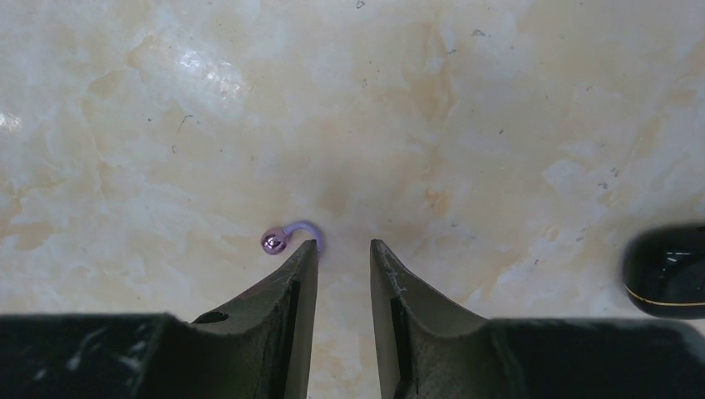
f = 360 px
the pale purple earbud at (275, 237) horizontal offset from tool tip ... left 35 millimetres
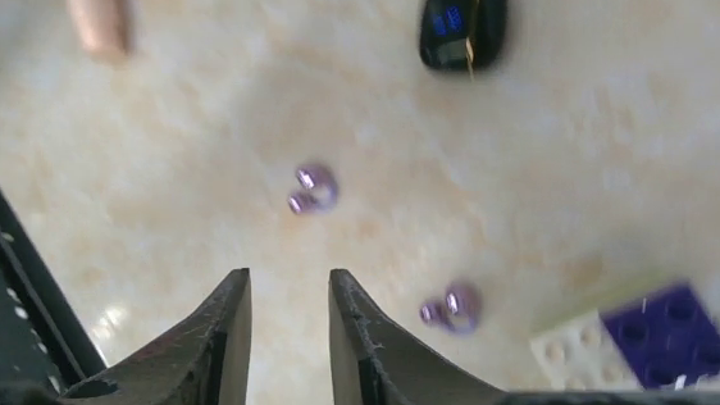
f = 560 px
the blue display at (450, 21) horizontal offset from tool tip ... right 79 millimetres
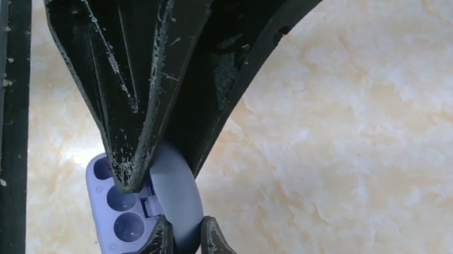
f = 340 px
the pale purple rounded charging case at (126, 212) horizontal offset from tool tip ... left 28 millimetres
